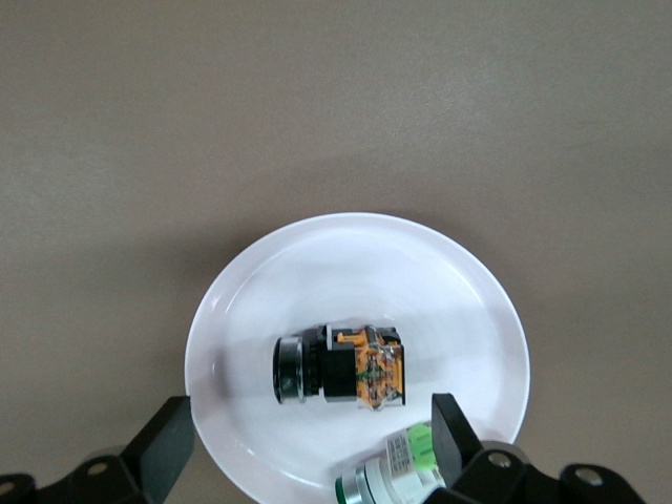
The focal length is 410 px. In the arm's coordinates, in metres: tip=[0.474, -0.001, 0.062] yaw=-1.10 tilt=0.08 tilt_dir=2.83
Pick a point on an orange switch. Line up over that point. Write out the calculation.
Orange switch: pixel (342, 369)
Where the gripper would land: (320, 355)
Gap right in the picture ≈ 0.011 m
Gap up in the picture ≈ -0.007 m
Picture right, in the arm's axes = (cos(yaw), sin(yaw)) = (cos(-1.10), sin(-1.10)) = (0.454, -0.891)
Picture up, in the arm's axes = (-sin(yaw), cos(yaw)) = (0.891, 0.454)
Move = gap right · picture right + gap up · picture up = 0.011 · (0.454, -0.891) + (-0.007) · (0.891, 0.454) = (-0.001, -0.013) m
Target = tip + move = (0.474, -0.001) + (-0.001, -0.013) = (0.473, -0.014) m
Distance to move = √((-0.001)² + (-0.013)²) = 0.013 m
Lined up before the move (within 0.02 m)? 0.013 < 0.02, so yes
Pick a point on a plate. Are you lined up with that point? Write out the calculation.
Plate: pixel (358, 268)
Where the gripper would land: (320, 355)
Gap right in the picture ≈ 0.020 m
Gap up in the picture ≈ 0.041 m
Picture right, in the arm's axes = (cos(yaw), sin(yaw)) = (cos(-1.10), sin(-1.10)) = (0.454, -0.891)
Picture up, in the arm's axes = (-sin(yaw), cos(yaw)) = (0.891, 0.454)
Move = gap right · picture right + gap up · picture up = 0.020 · (0.454, -0.891) + 0.041 · (0.891, 0.454) = (0.046, 0.001) m
Target = tip + move = (0.474, -0.001) + (0.046, 0.001) = (0.520, 0.000) m
Distance to move = √(0.046² + 0.001²) = 0.046 m
Lined up (within 0.02 m)? 0.046 ≥ 0.02, so no
